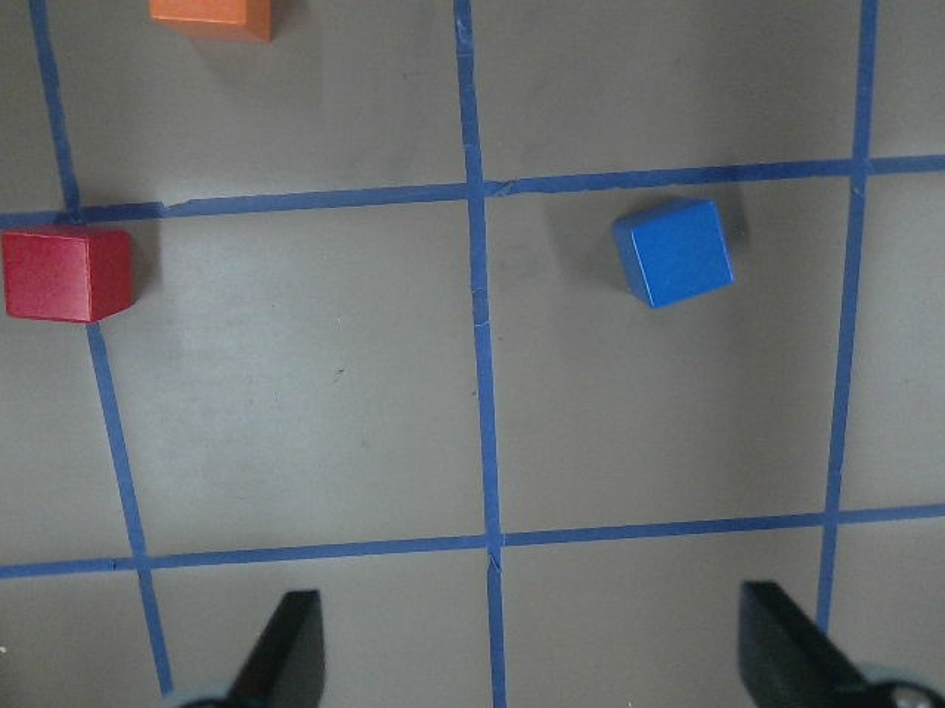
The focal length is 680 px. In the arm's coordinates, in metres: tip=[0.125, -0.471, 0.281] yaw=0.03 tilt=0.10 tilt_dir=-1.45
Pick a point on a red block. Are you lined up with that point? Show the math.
Red block: at (67, 273)
Spot straight below the gripper: (490, 355)
Offset right in the picture: about -0.236 m
Offset up in the picture: about 0.063 m
Picture right, in the arm's axes = (cos(yaw), sin(yaw)) = (cos(0.03), sin(0.03)) = (1.000, 0.030)
Picture up, in the arm's axes = (-sin(yaw), cos(yaw)) = (-0.030, 1.000)
Move = offset right * picture right + offset up * picture up = -0.236 * (1.000, 0.030) + 0.063 * (-0.030, 1.000) = (-0.238, 0.056) m
Target = tip + move = (0.125, -0.471) + (-0.238, 0.056) = (-0.113, -0.415) m
Distance to move = sqrt((-0.238)^2 + 0.056^2) = 0.244 m
Lined up (within 0.02 m)? 0.244 >= 0.02, so no
